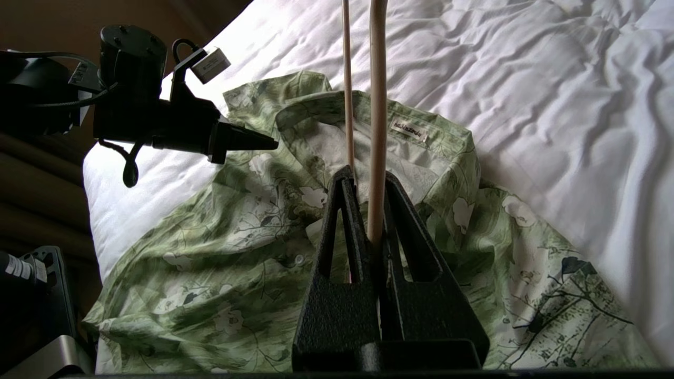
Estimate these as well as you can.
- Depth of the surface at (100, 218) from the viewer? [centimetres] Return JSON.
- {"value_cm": 64.2}
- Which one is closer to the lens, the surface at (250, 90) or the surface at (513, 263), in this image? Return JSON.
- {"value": "surface at (513, 263)"}
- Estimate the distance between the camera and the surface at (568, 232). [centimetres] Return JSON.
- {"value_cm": 32.1}
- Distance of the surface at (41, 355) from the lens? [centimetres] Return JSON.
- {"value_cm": 47.8}
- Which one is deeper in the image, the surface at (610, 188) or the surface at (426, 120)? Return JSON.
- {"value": "surface at (426, 120)"}
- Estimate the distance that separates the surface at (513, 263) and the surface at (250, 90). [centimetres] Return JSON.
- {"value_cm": 49.8}
